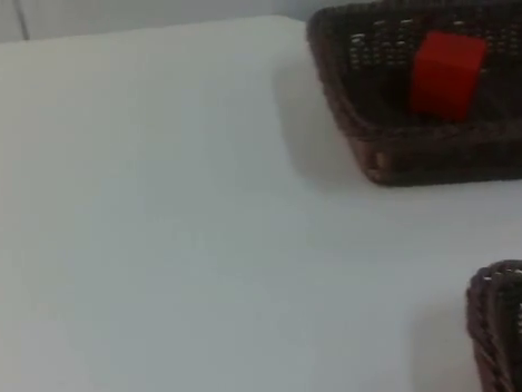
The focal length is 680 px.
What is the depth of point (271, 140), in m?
0.61
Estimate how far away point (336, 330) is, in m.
0.48
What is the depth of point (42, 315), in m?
0.50
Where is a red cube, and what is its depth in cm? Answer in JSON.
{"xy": [447, 75], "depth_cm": 55.7}
